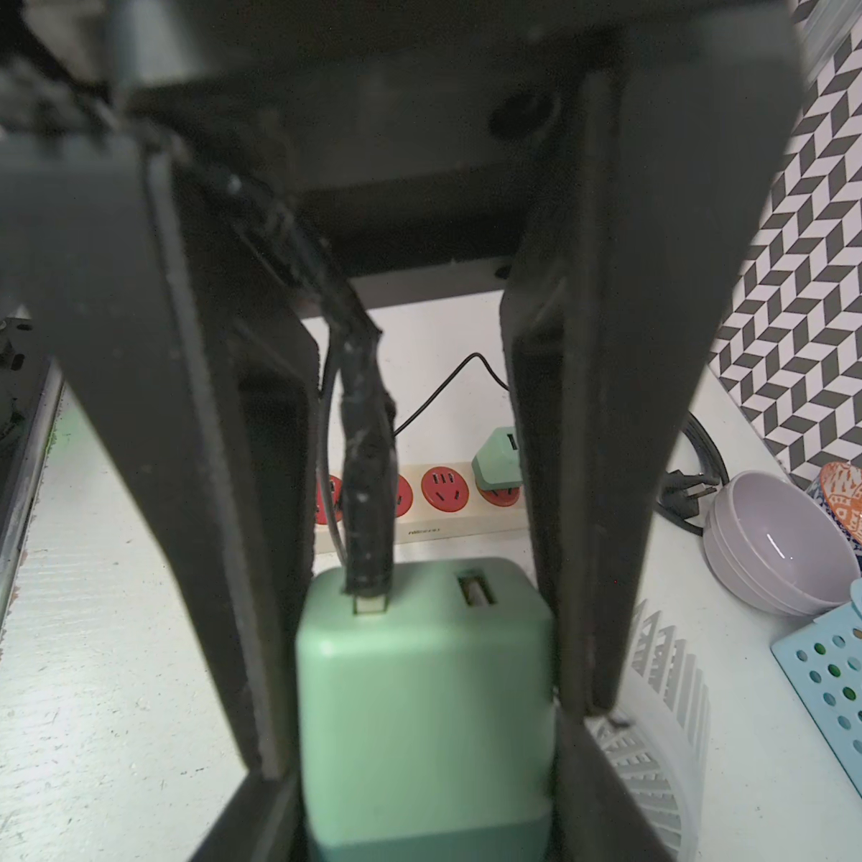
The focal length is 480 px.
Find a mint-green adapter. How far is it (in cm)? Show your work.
Location: (425, 680)
Endpoints: (299, 714), (553, 709)
Span in pixels = √((553 − 299)² + (714 − 709)²) = 254 px
Physical span ≈ 3.6 cm
Distance = focal length × physical span ÷ span in pixels = 480 × 3.6 ÷ 254 = 6.8 cm
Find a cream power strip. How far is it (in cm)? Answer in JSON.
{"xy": [445, 507], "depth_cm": 34.7}
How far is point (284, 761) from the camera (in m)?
0.071
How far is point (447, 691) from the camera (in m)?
0.067
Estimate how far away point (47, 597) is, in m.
0.273
